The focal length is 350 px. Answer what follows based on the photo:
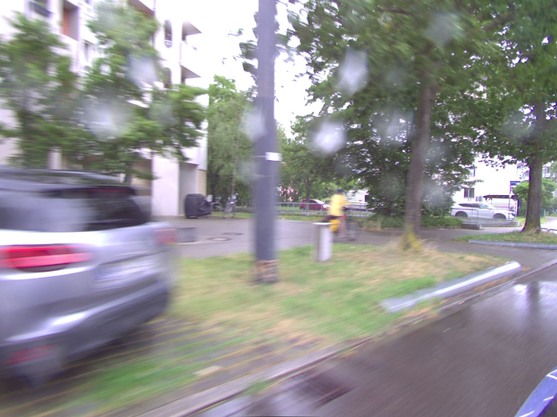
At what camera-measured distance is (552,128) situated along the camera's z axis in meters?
13.4

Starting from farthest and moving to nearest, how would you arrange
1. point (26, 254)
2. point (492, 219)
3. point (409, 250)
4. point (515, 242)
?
1. point (492, 219)
2. point (515, 242)
3. point (409, 250)
4. point (26, 254)

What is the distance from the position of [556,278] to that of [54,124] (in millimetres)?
12614

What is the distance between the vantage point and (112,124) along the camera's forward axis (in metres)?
9.03

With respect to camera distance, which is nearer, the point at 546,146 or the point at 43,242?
the point at 43,242

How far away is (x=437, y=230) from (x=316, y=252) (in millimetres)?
11836

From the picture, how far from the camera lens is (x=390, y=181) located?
17208mm

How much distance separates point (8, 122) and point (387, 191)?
14.9 meters

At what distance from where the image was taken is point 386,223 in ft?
53.8

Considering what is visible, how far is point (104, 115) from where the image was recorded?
8.92 meters

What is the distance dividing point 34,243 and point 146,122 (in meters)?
7.22

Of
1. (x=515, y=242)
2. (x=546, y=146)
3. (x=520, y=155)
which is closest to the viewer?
(x=515, y=242)

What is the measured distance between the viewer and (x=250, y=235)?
1150cm

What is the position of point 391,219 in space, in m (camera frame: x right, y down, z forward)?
(5.40, 0.52, 16.50)

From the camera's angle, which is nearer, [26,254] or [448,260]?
[26,254]

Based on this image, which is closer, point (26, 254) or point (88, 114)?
point (26, 254)

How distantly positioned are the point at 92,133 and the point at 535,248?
14760mm

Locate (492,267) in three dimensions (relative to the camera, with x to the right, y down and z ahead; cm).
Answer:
(451, 119, 727)

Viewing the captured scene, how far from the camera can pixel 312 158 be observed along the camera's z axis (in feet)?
58.0

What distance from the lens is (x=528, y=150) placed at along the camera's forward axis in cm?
1560

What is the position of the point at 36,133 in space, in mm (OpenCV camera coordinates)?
(-7191, -2147, 10300)

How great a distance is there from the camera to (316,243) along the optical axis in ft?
23.8

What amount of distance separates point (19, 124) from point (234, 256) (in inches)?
314
